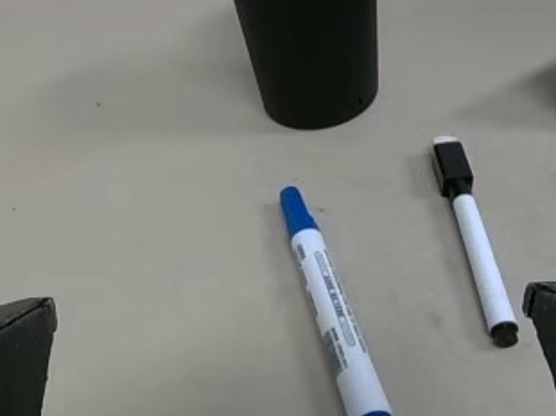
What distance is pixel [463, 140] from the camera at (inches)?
Approximately 12.7 inches.
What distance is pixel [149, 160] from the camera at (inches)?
Approximately 13.8 inches.
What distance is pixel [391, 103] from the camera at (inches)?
Approximately 13.8 inches.
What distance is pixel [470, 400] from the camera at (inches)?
Approximately 9.4 inches.
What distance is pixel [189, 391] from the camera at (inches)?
Approximately 10.1 inches.
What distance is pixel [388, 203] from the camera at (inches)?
Approximately 12.0 inches.
